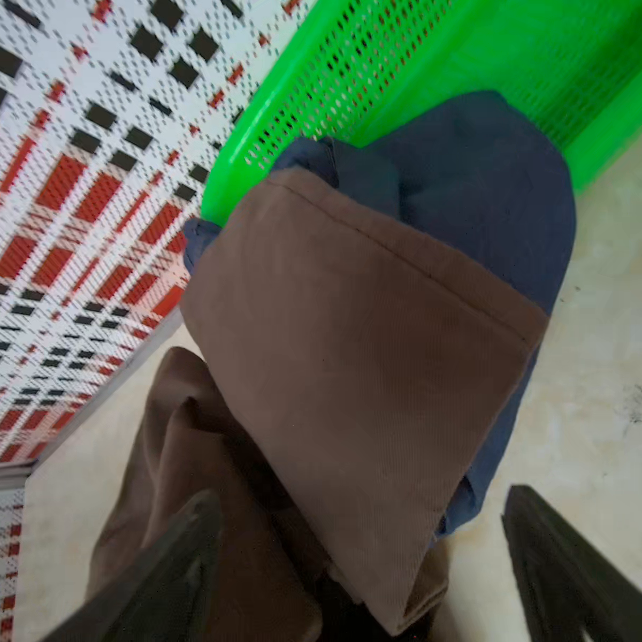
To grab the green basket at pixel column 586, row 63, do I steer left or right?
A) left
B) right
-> B) right
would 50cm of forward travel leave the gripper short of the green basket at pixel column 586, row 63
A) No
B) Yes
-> A) No
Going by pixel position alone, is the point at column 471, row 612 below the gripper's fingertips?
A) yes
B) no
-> A) yes
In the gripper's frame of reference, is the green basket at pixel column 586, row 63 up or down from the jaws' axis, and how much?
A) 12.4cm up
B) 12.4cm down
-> A) 12.4cm up
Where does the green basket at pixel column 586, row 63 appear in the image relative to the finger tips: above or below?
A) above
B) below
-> A) above
